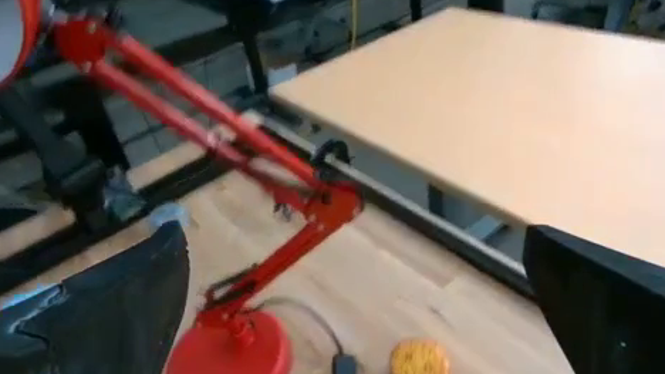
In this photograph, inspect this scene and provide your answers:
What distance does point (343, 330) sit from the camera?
57.8 cm

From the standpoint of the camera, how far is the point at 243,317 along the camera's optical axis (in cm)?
55.3

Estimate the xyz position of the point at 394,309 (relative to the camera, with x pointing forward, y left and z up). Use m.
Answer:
(0.590, -0.077, -0.154)

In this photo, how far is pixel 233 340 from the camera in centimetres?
54.4

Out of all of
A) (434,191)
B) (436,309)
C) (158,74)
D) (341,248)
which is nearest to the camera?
(158,74)

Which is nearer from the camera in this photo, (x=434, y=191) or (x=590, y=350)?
(x=590, y=350)

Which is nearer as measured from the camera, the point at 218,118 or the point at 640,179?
the point at 218,118

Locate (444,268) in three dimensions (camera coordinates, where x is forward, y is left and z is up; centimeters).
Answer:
(63.0, -15.0, -10.8)

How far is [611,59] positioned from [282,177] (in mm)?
964

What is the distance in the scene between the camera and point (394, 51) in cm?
131.9

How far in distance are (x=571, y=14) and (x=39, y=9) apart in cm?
358.5

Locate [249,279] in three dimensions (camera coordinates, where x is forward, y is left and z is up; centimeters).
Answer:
(47.3, 8.5, -9.4)

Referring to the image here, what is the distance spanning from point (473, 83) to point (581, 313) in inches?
41.53

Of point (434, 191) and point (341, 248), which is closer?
point (341, 248)

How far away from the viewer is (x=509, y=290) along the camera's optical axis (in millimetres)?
581

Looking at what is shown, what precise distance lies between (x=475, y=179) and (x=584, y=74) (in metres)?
0.438

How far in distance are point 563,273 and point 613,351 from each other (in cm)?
1.7

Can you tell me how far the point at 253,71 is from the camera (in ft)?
9.180

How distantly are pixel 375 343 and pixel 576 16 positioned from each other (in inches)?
130.45

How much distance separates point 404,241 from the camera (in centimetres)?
68.1

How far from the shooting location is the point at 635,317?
76 millimetres

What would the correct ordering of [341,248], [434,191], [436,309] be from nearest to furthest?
1. [436,309]
2. [341,248]
3. [434,191]

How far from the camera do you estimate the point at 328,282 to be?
64.4cm
